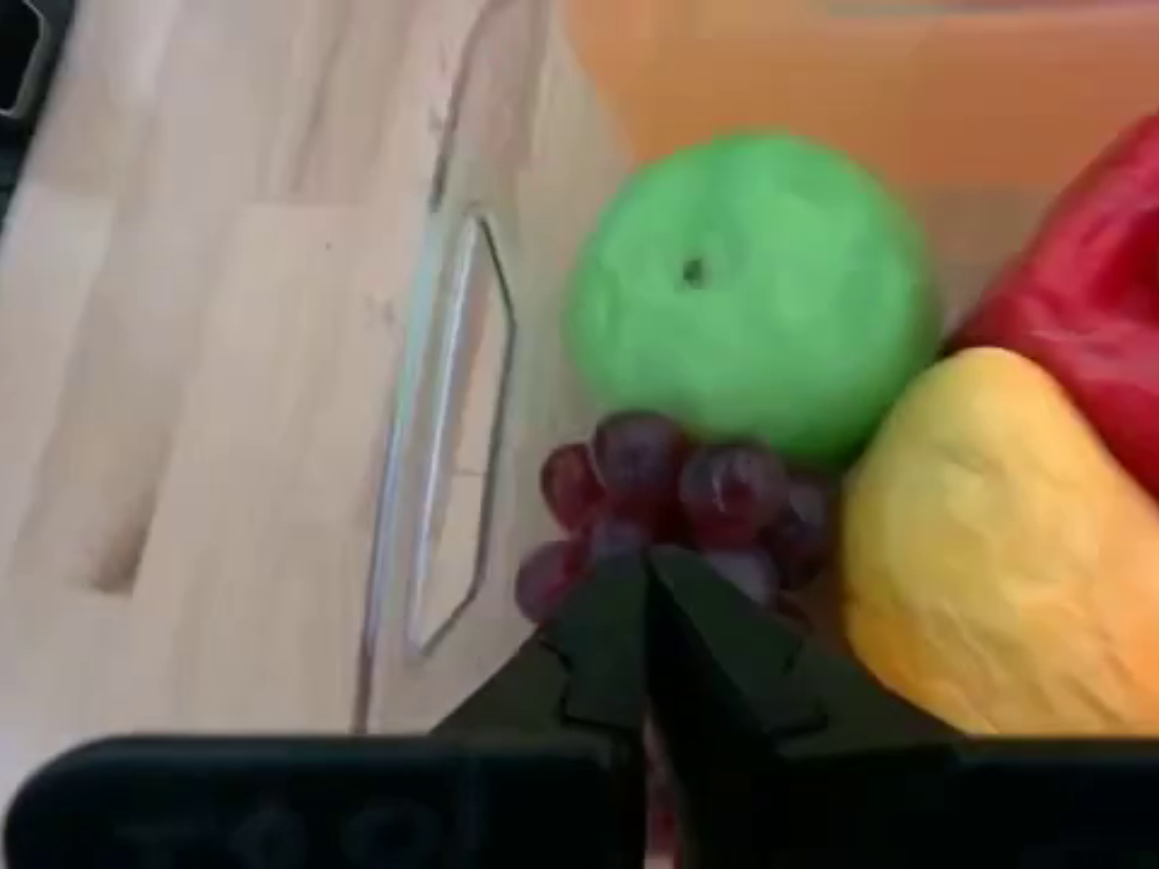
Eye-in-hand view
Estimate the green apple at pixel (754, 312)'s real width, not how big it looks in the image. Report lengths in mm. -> 69 mm
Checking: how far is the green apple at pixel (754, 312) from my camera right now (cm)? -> 14 cm
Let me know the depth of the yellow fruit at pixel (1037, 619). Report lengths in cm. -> 13 cm
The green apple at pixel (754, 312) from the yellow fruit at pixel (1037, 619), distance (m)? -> 0.07 m
